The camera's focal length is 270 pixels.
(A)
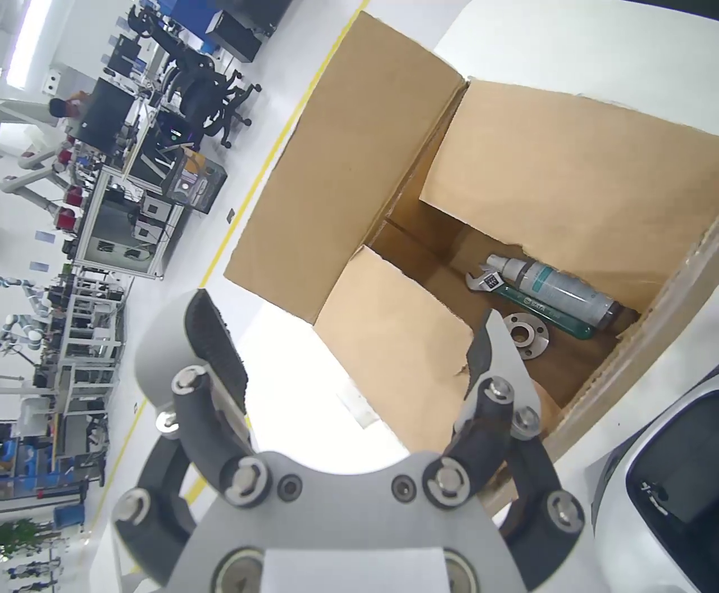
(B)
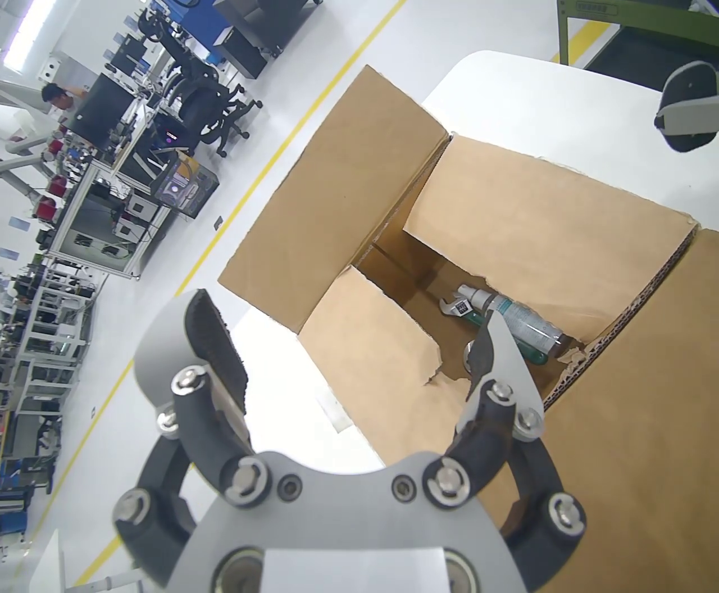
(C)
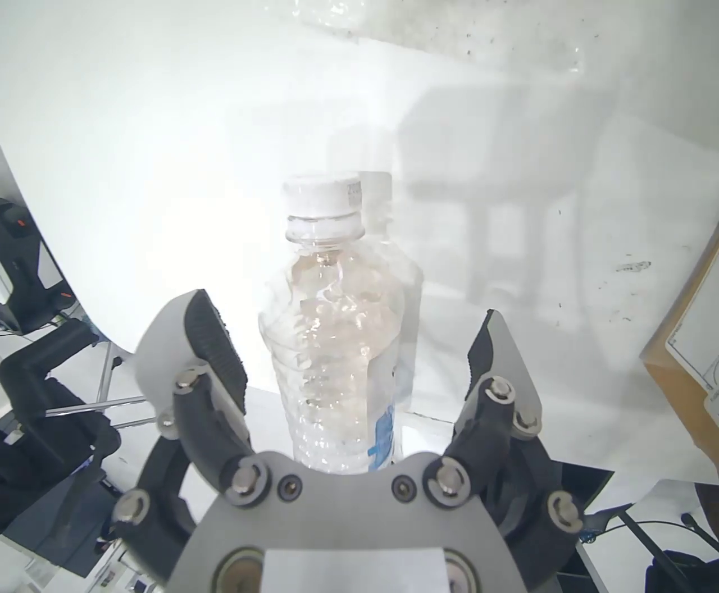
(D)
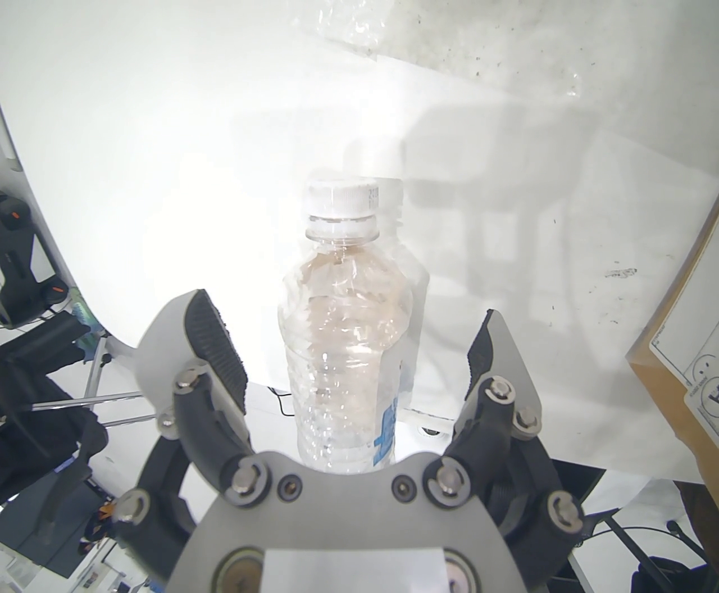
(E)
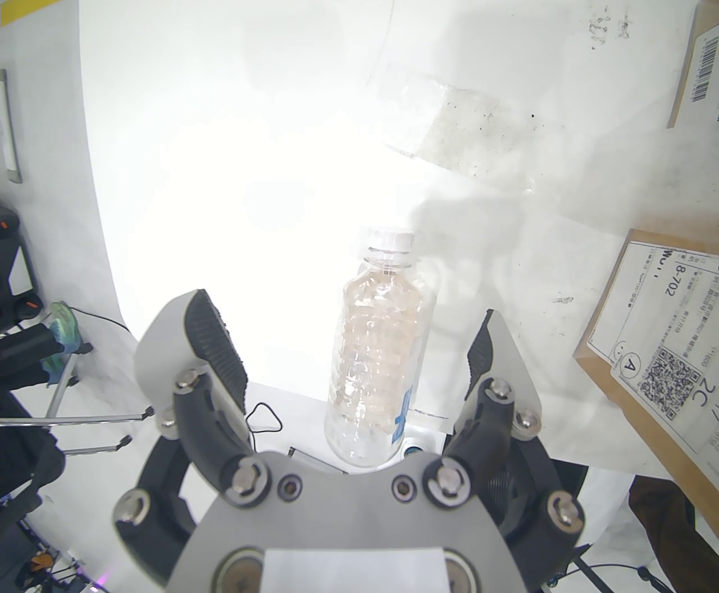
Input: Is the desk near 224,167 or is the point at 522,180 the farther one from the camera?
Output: desk near 224,167
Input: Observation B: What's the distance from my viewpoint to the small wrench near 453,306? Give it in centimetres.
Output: 39.3
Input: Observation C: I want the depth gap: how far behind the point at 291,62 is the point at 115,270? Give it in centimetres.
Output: 11.1
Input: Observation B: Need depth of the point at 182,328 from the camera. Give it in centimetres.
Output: 8.7
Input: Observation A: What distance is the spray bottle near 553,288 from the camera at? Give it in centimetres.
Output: 28.5
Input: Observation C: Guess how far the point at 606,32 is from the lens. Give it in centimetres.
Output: 7.4
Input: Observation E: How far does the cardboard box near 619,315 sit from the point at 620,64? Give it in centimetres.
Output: 15.1
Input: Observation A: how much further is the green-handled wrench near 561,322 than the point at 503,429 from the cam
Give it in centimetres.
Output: 21.3
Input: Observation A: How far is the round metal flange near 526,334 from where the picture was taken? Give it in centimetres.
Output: 31.4
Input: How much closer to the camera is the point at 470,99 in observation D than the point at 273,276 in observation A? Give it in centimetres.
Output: 21.9
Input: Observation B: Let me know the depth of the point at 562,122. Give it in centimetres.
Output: 38.7
